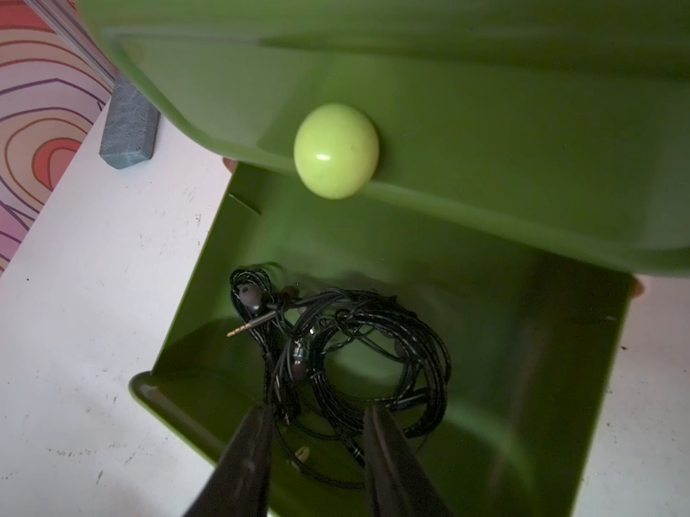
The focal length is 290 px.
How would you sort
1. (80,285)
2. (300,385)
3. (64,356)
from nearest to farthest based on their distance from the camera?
(300,385) → (64,356) → (80,285)

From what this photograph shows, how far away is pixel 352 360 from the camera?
0.586ft

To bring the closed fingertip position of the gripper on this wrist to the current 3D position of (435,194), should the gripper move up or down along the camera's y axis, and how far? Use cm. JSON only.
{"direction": "up", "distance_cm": 6.9}

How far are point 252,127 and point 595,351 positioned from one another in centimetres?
15.0

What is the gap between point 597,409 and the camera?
10.9 centimetres

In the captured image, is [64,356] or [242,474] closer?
[242,474]

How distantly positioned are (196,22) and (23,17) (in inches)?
24.17

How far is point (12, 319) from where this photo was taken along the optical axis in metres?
0.355

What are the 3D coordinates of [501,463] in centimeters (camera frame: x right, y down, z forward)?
(7.5, 9.3, 14.7)

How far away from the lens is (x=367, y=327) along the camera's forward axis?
170mm

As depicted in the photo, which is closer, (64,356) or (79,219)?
(64,356)

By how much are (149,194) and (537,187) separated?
437mm

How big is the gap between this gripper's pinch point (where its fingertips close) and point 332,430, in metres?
0.086

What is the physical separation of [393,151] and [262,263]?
0.477 ft

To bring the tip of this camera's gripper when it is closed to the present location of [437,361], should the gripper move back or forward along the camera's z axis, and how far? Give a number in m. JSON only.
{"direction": "forward", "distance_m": 0.054}

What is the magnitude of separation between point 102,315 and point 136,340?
66 mm

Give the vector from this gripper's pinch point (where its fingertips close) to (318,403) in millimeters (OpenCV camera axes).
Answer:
(-9, 28, 74)

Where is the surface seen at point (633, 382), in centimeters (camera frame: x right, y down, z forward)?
(19.0, 7.7, 20.8)

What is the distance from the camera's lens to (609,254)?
8.4cm

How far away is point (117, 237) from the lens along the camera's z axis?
14.16 inches

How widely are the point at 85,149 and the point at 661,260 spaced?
64.4 centimetres

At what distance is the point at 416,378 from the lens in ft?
0.510

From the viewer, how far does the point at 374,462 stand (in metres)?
0.080

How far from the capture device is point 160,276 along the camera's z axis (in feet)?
1.060

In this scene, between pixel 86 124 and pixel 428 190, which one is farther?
pixel 86 124

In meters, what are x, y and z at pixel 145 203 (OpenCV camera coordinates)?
(-0.268, -0.069, 0.369)

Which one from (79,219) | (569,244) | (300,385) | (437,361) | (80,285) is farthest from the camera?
(79,219)
